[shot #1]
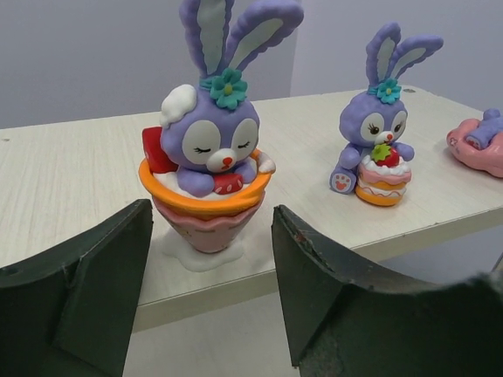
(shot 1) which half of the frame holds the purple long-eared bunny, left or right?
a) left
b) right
b

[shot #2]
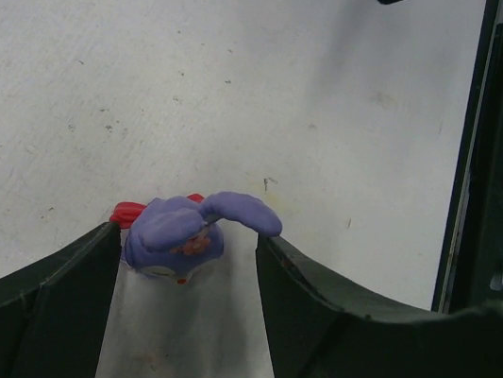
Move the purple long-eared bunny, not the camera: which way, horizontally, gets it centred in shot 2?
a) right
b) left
a

